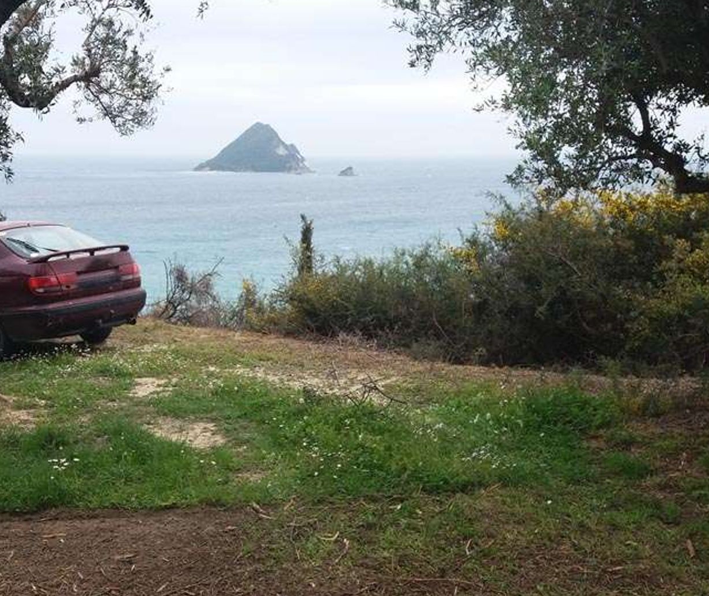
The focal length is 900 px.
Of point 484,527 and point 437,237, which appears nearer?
point 484,527

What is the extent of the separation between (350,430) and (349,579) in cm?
211

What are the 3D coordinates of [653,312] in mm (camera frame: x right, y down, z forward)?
(3368, 162, 10372)

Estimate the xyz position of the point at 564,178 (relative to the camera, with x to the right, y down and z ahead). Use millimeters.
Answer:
(1397, -793, 6106)

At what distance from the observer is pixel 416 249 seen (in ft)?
48.0

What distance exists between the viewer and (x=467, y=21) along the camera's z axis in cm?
582

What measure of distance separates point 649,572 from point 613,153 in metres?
2.85

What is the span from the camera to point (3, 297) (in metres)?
10.2

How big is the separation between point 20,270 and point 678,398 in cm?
712

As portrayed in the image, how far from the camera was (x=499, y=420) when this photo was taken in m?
6.59

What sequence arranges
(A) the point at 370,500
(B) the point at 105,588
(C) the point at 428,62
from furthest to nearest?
1. (C) the point at 428,62
2. (A) the point at 370,500
3. (B) the point at 105,588

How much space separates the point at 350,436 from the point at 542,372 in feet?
11.6

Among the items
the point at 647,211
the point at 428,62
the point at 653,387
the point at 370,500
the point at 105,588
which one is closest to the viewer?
the point at 105,588

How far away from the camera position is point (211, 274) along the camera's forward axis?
17738 millimetres

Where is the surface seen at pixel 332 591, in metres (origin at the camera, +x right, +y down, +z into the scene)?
(-0.10, 1.35, 4.13)

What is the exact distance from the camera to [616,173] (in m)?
6.20

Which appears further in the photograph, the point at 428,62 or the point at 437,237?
the point at 437,237

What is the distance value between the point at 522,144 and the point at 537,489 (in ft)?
7.45

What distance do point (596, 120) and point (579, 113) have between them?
0.11 meters

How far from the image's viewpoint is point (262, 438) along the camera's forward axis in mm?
6352

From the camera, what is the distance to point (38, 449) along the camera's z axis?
20.0 ft

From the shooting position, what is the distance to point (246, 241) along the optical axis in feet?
96.8

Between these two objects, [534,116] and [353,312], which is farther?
[353,312]
